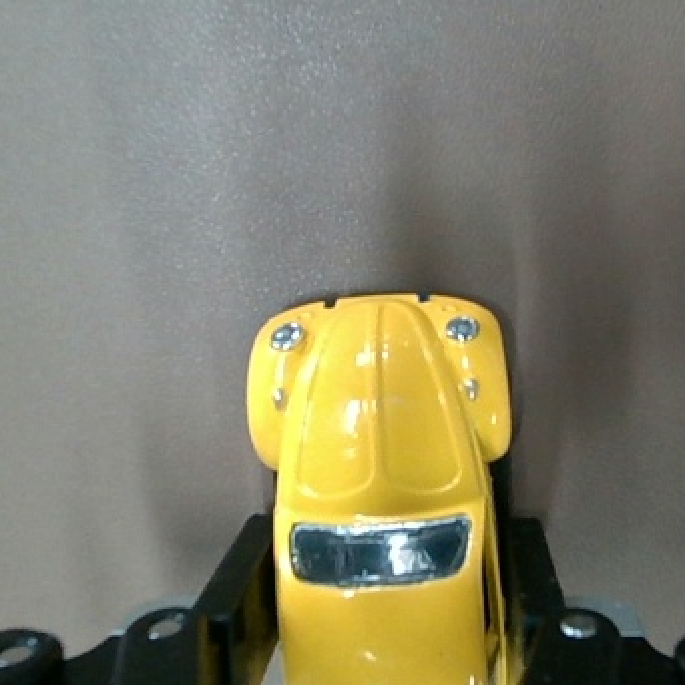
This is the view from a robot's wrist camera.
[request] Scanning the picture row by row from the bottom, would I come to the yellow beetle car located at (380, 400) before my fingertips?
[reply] No.
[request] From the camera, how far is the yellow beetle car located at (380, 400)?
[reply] Maybe 4.9 inches.
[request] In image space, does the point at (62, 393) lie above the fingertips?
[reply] Yes.
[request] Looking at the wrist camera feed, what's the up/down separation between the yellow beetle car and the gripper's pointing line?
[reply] Moving 1.7 inches up aligns it.
